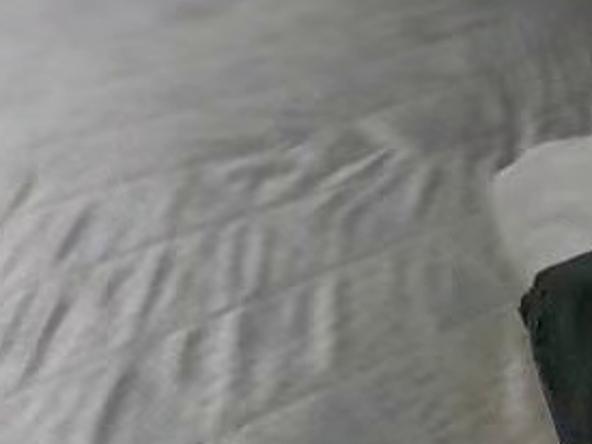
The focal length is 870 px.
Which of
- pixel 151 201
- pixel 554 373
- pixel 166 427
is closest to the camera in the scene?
pixel 554 373

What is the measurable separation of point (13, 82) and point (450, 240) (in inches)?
19.19

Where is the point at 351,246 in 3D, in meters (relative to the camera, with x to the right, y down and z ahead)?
(0.046, 0.021, 0.746)

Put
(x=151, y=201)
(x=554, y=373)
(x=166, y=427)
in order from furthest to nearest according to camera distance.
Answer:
(x=151, y=201) > (x=166, y=427) > (x=554, y=373)

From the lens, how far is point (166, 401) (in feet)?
1.906

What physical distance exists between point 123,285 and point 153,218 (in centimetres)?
9.2

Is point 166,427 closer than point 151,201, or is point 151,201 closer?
point 166,427

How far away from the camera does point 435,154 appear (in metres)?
0.881

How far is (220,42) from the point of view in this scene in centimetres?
104.6

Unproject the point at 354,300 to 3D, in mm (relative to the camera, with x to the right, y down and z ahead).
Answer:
(44, 61, 689)

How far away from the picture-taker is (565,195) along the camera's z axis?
0.663m

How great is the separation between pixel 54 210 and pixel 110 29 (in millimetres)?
387

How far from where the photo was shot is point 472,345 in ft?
2.182

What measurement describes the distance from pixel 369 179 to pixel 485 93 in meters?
0.235

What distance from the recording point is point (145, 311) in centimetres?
65.0

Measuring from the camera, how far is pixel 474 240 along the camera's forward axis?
0.775m

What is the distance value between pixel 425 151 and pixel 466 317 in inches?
9.45

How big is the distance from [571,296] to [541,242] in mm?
562

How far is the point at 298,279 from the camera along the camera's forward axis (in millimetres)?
703

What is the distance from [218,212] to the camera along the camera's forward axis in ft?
2.510

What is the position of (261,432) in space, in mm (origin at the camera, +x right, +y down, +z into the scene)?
(-23, 137, 571)

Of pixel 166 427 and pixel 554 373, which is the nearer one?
pixel 554 373
